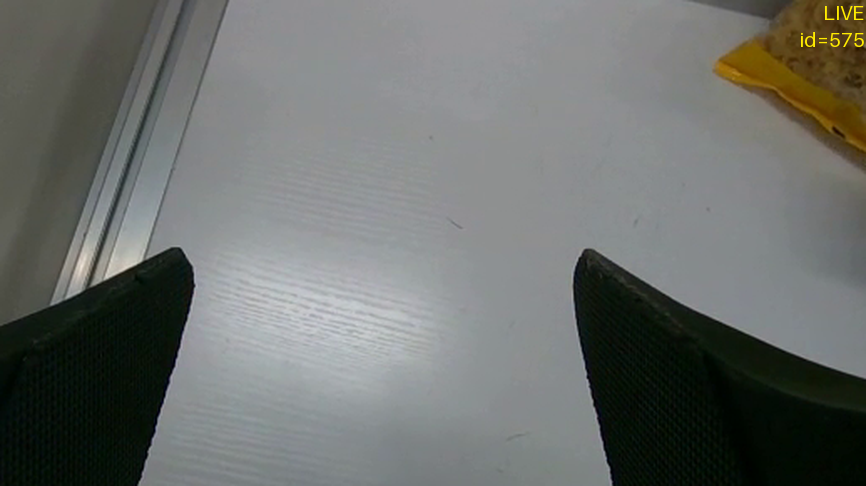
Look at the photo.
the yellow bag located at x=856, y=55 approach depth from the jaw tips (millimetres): 230
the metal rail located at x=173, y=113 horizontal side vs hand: left
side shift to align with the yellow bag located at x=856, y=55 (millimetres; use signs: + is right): 277
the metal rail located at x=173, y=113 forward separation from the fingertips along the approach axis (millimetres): 213
